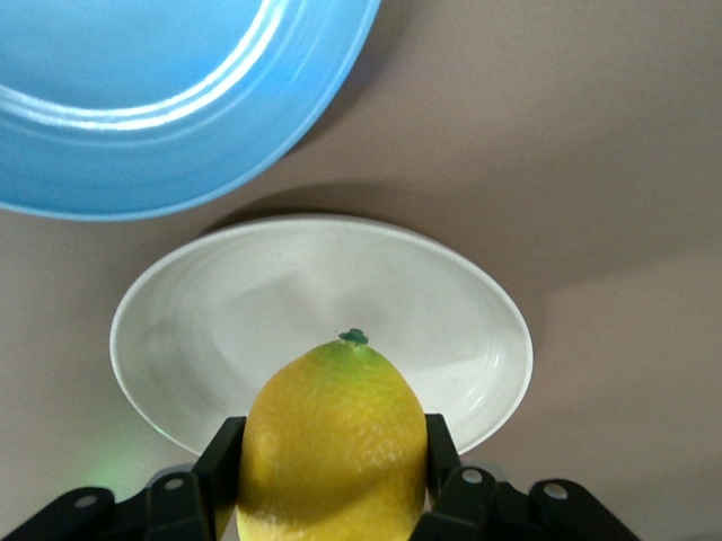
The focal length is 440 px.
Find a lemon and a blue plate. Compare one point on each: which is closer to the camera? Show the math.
Lemon: at (334, 450), depth ≈ 11.6 cm
Blue plate: at (143, 107), depth ≈ 14.1 cm
Depths: 11.6 < 14.1
Answer: lemon
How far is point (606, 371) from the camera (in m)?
0.24
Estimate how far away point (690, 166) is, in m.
0.17
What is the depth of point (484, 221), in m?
0.18
